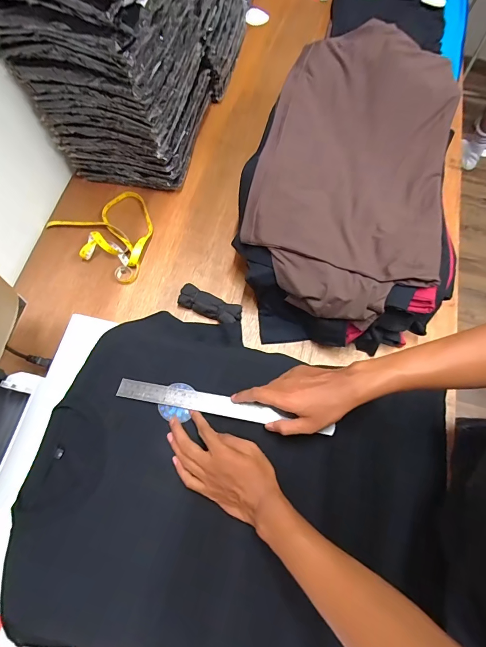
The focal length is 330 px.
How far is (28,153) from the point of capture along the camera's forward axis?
2.243 feet

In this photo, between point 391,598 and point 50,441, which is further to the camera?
point 50,441

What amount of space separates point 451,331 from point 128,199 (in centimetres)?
75.8

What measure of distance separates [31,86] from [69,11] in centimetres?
17.8

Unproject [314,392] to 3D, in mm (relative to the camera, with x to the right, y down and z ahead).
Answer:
(97, 93, 451)

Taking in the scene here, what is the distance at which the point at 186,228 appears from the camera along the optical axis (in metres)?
0.735

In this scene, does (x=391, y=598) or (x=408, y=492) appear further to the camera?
(x=408, y=492)

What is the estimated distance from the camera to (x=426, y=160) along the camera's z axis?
26.10 inches

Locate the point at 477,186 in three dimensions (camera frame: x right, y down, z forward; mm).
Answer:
(1283, -752, 1830)

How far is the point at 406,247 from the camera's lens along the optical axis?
563 mm

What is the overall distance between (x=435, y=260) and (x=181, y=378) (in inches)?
17.85

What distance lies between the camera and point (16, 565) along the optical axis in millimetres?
426

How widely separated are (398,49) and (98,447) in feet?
2.967

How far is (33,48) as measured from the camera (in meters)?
0.509

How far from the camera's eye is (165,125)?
0.644 meters

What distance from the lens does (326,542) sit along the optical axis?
0.382m

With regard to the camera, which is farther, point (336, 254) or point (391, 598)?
point (336, 254)

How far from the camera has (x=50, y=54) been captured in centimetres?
51.0

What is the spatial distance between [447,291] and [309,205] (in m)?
0.299

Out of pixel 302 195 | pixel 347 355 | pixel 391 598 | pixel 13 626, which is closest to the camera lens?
pixel 391 598

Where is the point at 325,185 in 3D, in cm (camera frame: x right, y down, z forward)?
(15.1, -25.3, 61.3)

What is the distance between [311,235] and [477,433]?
41.1cm

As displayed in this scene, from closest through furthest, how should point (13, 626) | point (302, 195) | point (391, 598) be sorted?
1. point (391, 598)
2. point (13, 626)
3. point (302, 195)
